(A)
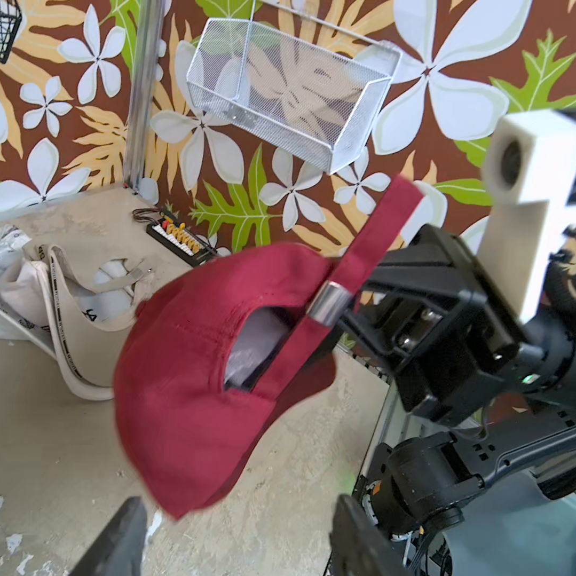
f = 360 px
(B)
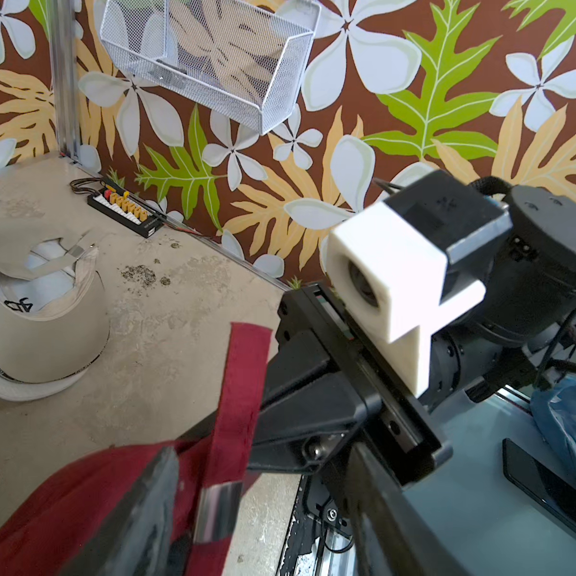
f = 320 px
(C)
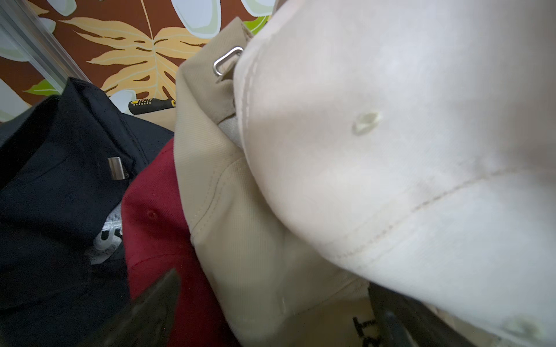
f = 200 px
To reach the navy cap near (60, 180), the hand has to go left.
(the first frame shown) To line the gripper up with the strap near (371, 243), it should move 6 centimeters to the right and 4 centimeters up.
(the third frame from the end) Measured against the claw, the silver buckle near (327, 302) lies right.
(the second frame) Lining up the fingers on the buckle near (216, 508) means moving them 2 centimeters to the left and 4 centimeters down.
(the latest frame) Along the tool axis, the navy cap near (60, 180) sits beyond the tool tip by 11 centimeters.
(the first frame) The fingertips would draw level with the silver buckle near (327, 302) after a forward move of 10 centimeters.
